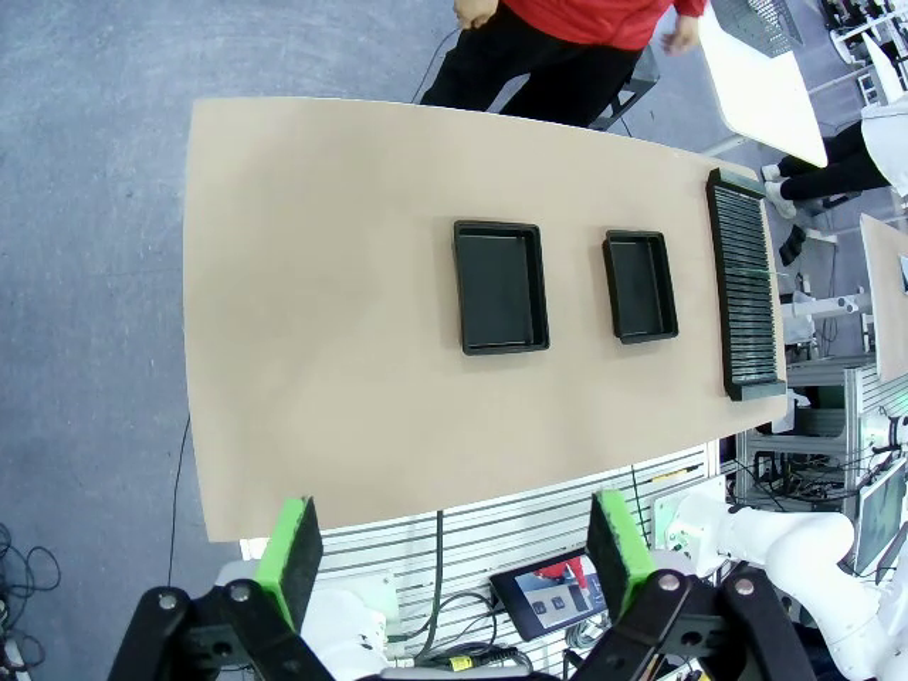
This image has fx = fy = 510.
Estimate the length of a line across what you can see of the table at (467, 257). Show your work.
True span ≈ 59.0 cm
Opposite edges: (449, 110), (498, 496)
Span in pixels = √((498 - 449)² + (496 - 110)²) = 389 px
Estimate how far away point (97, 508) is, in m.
1.209
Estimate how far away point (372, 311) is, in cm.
67.3
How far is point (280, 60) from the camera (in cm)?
147.4
